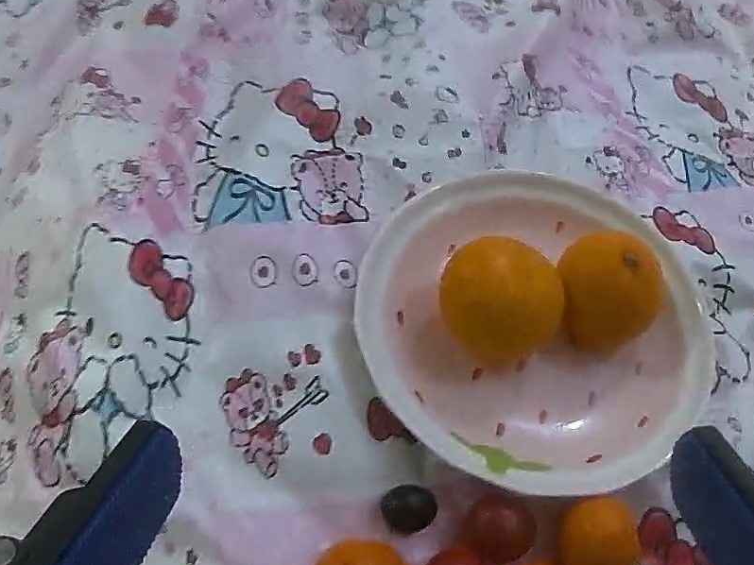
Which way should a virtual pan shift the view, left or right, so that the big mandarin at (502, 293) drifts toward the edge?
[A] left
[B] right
[A]
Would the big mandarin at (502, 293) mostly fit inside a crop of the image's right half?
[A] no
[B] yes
[B]
